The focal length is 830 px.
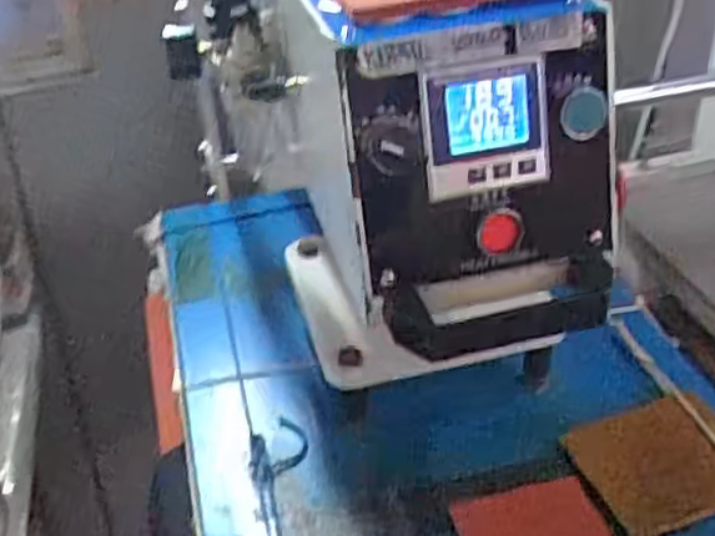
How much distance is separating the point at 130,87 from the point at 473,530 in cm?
88.3

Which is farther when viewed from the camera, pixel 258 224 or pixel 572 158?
pixel 258 224

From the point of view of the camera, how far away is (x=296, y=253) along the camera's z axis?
29.19 inches

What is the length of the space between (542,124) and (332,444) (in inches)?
12.50

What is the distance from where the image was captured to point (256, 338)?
2.431 ft

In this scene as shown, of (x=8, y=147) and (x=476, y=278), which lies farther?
(x=8, y=147)

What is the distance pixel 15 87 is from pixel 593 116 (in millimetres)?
944

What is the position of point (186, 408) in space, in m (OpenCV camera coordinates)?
(-0.147, 0.121, 0.713)

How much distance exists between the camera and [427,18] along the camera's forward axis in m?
0.46

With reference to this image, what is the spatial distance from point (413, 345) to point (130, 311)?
0.86 meters

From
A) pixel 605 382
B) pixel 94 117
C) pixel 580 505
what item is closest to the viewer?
pixel 580 505

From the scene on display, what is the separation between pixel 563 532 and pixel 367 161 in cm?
29.4

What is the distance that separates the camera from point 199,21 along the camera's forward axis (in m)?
0.64

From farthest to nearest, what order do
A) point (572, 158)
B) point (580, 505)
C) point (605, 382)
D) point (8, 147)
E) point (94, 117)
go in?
point (94, 117) → point (8, 147) → point (605, 382) → point (580, 505) → point (572, 158)

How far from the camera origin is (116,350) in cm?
126.0

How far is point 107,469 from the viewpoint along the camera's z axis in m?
1.24

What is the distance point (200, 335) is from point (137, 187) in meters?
0.68

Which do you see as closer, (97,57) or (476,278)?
(476,278)

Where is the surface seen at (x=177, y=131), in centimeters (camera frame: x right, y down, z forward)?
(-27.7, -21.1, 126.2)

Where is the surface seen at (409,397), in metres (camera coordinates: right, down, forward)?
(0.043, 0.106, 0.684)

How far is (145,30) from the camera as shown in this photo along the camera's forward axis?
1171mm

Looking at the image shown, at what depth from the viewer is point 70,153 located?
1310 mm

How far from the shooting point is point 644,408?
2.130 ft
